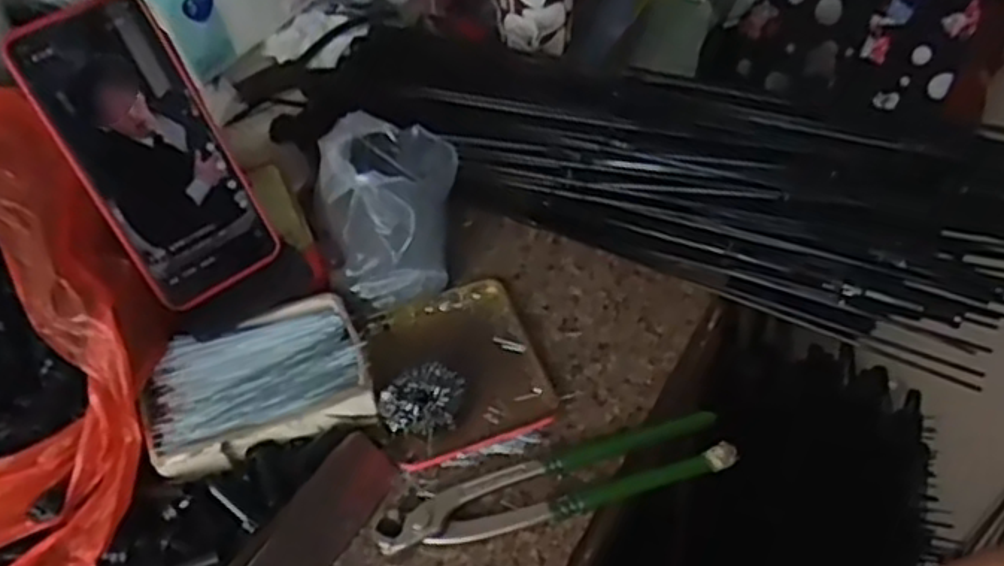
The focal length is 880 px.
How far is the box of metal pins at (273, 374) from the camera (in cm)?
51.4
